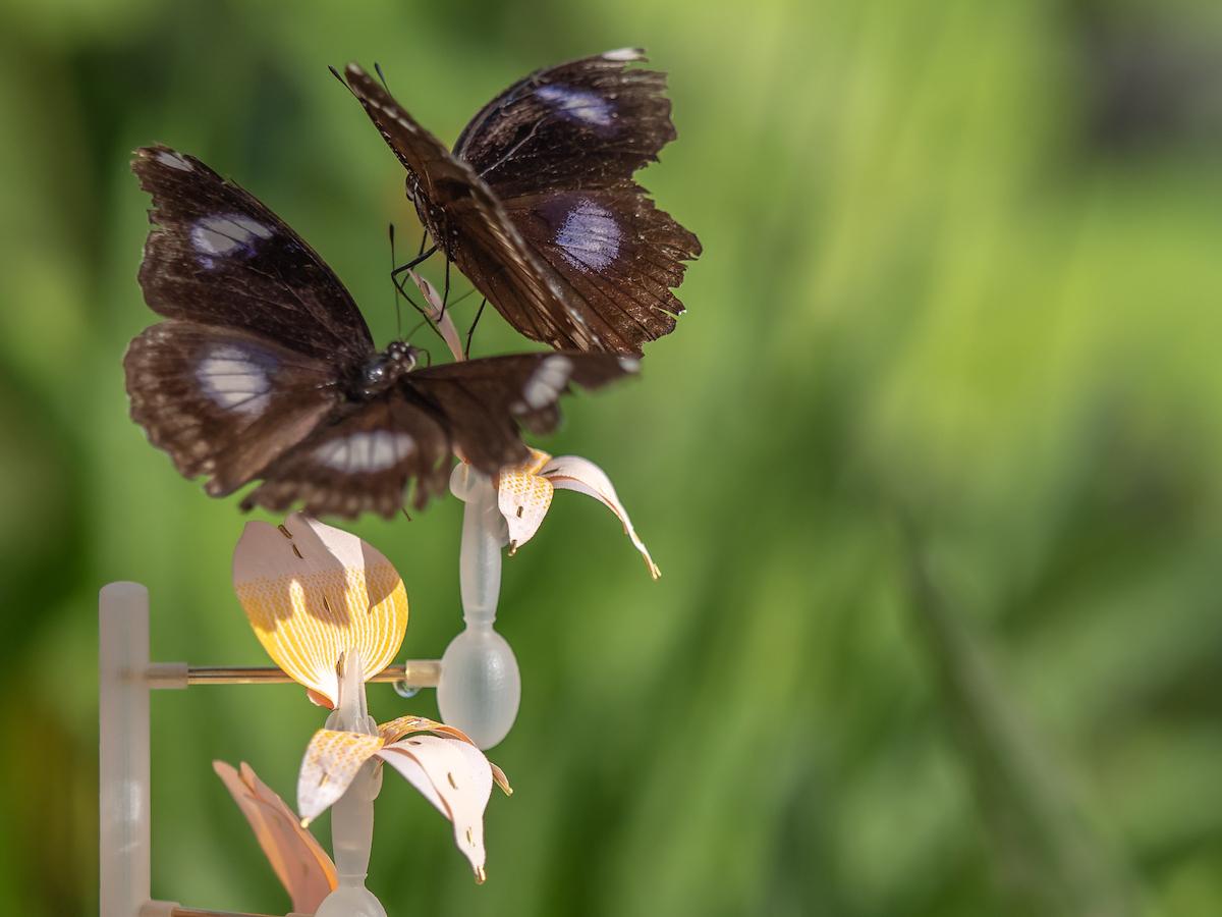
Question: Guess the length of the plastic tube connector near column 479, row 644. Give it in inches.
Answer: 1.5 inches

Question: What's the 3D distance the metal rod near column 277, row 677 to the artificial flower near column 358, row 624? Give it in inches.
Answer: 0.6 inches

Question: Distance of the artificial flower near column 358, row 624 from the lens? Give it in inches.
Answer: 10.2 inches

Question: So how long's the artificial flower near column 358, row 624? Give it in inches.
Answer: 2.1 inches

